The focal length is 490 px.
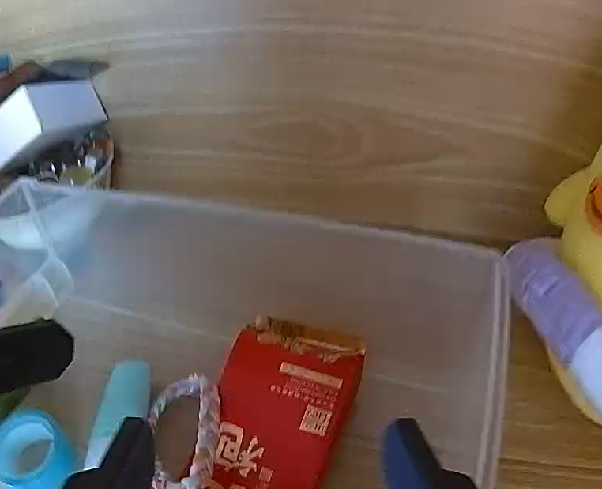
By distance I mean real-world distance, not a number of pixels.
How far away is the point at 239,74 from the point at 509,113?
6.35 inches

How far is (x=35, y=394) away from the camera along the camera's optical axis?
0.220 meters

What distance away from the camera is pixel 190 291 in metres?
0.249

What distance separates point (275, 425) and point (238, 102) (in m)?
0.202

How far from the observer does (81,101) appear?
302 millimetres

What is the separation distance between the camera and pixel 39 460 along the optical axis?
0.180 meters

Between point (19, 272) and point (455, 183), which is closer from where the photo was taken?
point (19, 272)

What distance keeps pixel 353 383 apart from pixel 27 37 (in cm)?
33.0

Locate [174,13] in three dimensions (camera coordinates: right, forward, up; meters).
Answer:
(-0.075, 0.273, 0.146)

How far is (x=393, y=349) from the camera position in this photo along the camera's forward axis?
0.741 feet

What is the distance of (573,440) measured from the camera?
0.624 feet

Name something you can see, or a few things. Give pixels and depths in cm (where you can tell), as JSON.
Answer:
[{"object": "blue tape ring", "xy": [31, 445]}, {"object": "teal tube", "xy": [121, 408]}, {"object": "braided rope ring", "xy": [185, 441]}, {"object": "red packet", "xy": [283, 417], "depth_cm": 18.5}, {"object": "white box", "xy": [35, 122], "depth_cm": 25.8}, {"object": "clear plastic bin", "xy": [497, 338]}]

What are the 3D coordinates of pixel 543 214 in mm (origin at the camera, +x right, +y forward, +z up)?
(155, 285, 23)

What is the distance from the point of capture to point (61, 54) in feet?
1.004

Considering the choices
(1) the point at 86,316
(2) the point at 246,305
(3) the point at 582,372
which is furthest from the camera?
(1) the point at 86,316

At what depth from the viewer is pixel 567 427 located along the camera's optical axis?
196mm

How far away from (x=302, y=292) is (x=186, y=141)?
0.159m

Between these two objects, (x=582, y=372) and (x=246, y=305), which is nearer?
(x=582, y=372)
